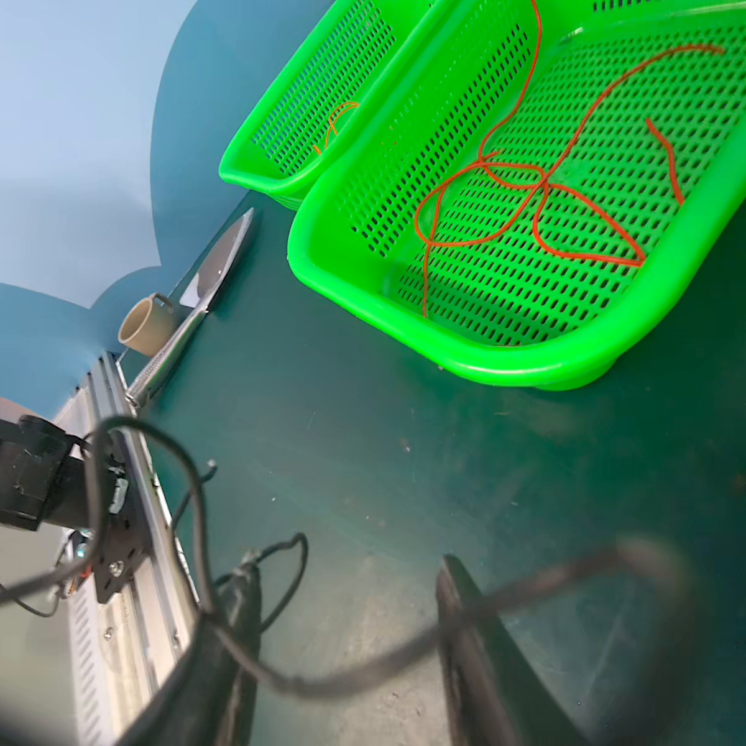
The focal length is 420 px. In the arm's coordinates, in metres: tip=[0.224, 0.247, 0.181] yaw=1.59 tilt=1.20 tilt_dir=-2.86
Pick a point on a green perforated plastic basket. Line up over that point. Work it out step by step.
Green perforated plastic basket: at (533, 319)
Where the gripper would land: (528, 650)
Gap right in the picture ~ 0.051 m
Gap up in the picture ~ 0.173 m
Picture right, in the arm's axes = (cos(yaw), sin(yaw)) = (cos(1.59), sin(1.59)) = (-0.019, 1.000)
Picture up, in the arm's axes = (-sin(yaw), cos(yaw)) = (-1.000, -0.019)
Move = gap right * picture right + gap up * picture up = 0.051 * (-0.019, 1.000) + 0.173 * (-1.000, -0.019) = (-0.174, 0.048) m
Target = tip + move = (0.224, 0.247) + (-0.174, 0.048) = (0.050, 0.295) m
Distance to move = sqrt((-0.174)**2 + 0.048**2) = 0.180 m
Already lined up (within 0.02 m)? 0.180 >= 0.02, so no
